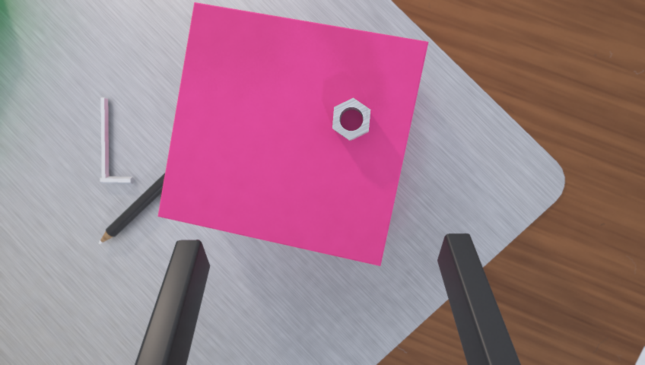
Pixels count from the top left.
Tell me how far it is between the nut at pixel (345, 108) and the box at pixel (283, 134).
It comes to 3.2 centimeters.
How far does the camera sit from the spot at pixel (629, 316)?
About 23.3 centimeters from the camera.
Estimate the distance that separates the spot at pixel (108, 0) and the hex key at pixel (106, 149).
About 9.9 centimeters.
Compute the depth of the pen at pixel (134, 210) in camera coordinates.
Somewhere near 25.2 centimeters.
